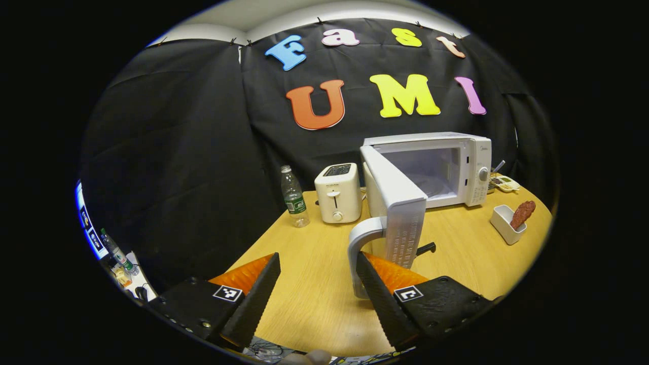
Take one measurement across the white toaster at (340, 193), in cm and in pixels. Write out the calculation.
Real size ≈ 12.0 cm
Opposite edges: (318, 197), (360, 190)
Apparent size = √((360 − 318)² + (197 − 190)²) = 43 px
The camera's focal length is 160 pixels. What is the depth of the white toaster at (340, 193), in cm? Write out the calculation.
Distance = focal length × real size / apparent size = 160 × 12.0 / 43 = 44.7 cm
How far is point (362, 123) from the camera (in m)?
0.72
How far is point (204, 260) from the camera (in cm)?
56.8
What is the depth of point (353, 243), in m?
0.13
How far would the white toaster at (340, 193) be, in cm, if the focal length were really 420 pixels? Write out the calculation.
Distance = focal length × real size / apparent size = 420 × 12.0 / 43 = 117.2 cm
